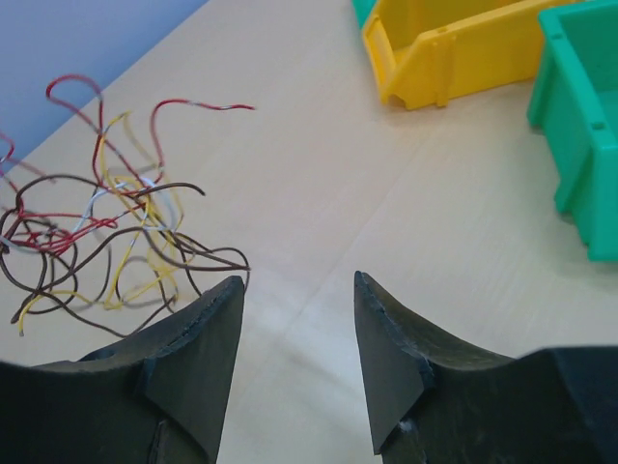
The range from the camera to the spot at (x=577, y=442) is 3.0cm.
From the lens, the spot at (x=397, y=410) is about 7.5cm away.
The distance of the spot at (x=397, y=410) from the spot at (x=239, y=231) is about 28.8cm.
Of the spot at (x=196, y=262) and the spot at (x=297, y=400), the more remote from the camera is the spot at (x=196, y=262).
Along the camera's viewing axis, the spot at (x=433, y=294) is 26.7cm out.
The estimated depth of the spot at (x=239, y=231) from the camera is 34.9cm.
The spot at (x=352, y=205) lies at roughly 32.8cm from the camera.
